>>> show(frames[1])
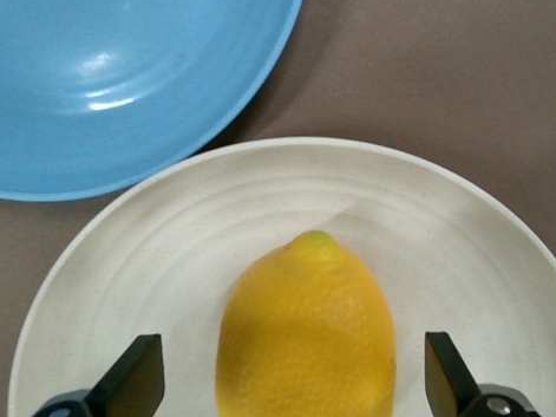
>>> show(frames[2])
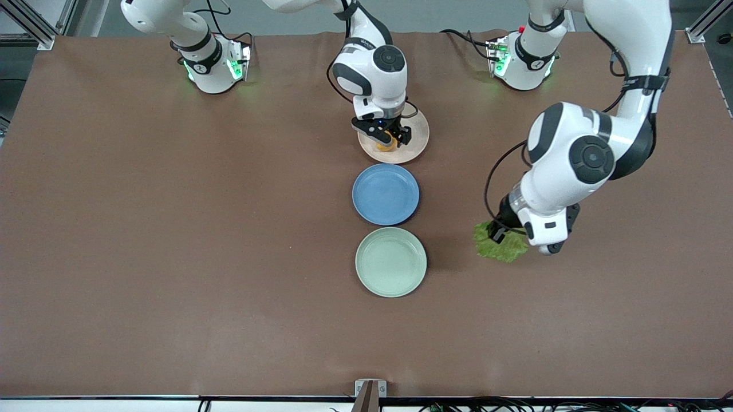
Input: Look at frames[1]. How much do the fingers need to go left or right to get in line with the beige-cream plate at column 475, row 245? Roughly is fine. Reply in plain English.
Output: Roughly 67mm to the right for the beige-cream plate at column 475, row 245.
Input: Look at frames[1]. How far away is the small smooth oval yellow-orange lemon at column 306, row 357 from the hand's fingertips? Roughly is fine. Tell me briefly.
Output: About 32mm.
